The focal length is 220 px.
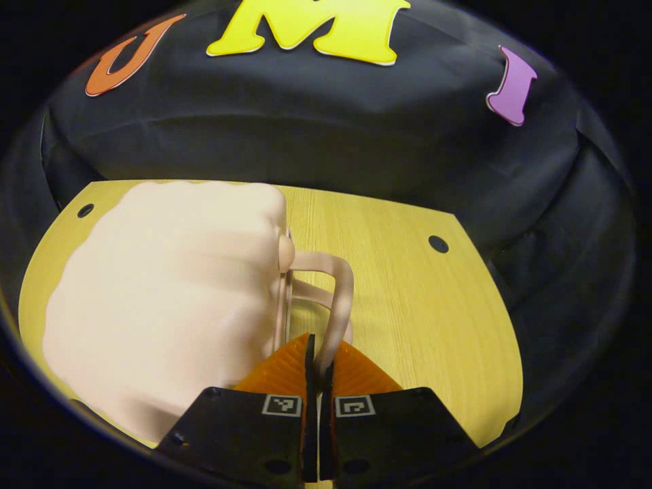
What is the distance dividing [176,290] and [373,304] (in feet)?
0.865

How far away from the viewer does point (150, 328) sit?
0.086 meters

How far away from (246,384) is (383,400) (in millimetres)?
62

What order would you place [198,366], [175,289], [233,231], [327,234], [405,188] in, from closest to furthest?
[198,366]
[175,289]
[233,231]
[327,234]
[405,188]

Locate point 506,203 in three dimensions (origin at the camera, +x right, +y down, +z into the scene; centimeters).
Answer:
(54.6, -14.3, 47.1)

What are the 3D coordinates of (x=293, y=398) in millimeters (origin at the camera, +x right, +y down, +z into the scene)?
(-12, 67, 62)

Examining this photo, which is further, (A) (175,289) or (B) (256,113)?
(B) (256,113)

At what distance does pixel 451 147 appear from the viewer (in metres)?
0.364

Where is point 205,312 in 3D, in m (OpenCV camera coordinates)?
(-0.068, 0.043, 0.102)

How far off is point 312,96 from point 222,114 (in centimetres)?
16.9

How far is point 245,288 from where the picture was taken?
0.388 feet

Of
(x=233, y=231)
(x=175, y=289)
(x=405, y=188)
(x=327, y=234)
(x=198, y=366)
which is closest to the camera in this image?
(x=198, y=366)

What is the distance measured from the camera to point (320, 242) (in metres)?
0.369

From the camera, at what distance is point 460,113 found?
293 millimetres

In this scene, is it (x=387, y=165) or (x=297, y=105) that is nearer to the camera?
(x=297, y=105)

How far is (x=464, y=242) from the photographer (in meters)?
0.449

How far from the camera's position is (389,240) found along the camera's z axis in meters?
0.405

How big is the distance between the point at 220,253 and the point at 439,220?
516mm

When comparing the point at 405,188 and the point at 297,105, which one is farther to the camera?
the point at 405,188

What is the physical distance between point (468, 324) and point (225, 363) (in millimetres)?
382

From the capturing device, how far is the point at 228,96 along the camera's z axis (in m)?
0.267

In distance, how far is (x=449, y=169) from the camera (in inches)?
16.06

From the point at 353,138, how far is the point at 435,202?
0.284 metres
